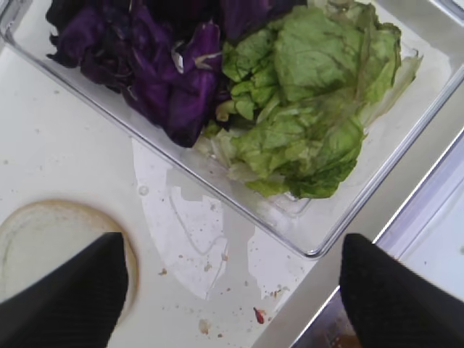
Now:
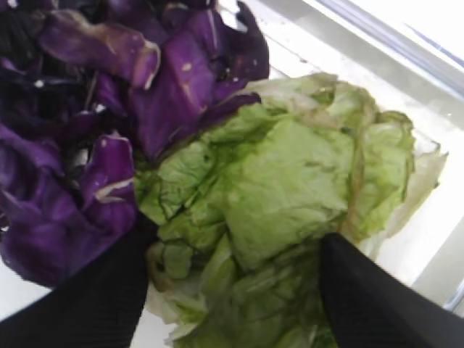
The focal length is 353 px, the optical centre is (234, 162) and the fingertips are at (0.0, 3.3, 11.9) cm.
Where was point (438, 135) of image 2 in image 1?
[418, 47]
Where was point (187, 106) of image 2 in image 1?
[258, 3]
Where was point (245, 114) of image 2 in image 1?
[296, 11]
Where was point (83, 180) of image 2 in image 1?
[185, 54]
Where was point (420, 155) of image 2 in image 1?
[405, 58]
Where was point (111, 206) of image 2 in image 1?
[201, 74]
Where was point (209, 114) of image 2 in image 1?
[274, 11]
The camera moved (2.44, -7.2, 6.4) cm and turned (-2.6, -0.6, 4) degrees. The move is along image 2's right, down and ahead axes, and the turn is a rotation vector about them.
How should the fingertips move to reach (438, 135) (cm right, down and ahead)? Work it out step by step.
In image 1: (418, 47)
Lens distortion: small
With the camera's turn undone = (418, 47) rotated by (2.6, 0.6, -4) degrees = (417, 15)
Parallax in y = 15 − 135 = -120 px
Pixels from centre = 15 − 162 = -147 px
Depth = (focal length × move down − pixels from centre × move ahead) ÷ parallax = (353 × (-7.2) − (-147) × 6.4) ÷ (-120) = (-2541.6 − (-940.8)) ÷ (-120) = -1600.8 ÷ (-120) = 13.3 cm
Right of the camera = (x − centre x) × depth ÷ focal length = (438 − 234) × 13.3 ÷ 353 = 7.7 cm
Down from the camera = (y − centre y) × depth ÷ focal length = (135 − 162) × 13.3 ÷ 353 = -1.0 cm
Offset = (right, down, depth) − fingertips = (7.7, -1.0, 13.3) − (0.0, 3.3, 11.9) = (7.7, -4.3, 1.4) cm
Is that point where the fingertips would close? no
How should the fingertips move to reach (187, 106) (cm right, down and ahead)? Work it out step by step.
In image 1: (258, 3)
Lens distortion: small
With the camera's turn undone = (258, 3) rotated by (2.6, 0.6, -4) degrees = (250, -18)
Parallax in y = -18 − 106 = -124 px
Pixels from centre = -18 − 162 = -180 px
Depth = (focal length × move down − pixels from centre × move ahead) ÷ parallax = (353 × (-7.2) − (-180) × 6.4) ÷ (-124) = (-2541.6 − (-1152)) ÷ (-124) = -1389.6 ÷ (-124) = 11.2 cm
Right of the camera = (x − centre x) × depth ÷ focal length = (187 − 234) × 11.2 ÷ 353 = -1.5 cm
Down from the camera = (y − centre y) × depth ÷ focal length = (106 − 162) × 11.2 ÷ 353 = -1.8 cm
Offset = (right, down, depth) − fingertips = (-1.5, -1.8, 11.2) − (0.0, 3.3, 11.9) = (-1.5, -5.1, -0.7) cm
Is that point where the fingertips would close? no
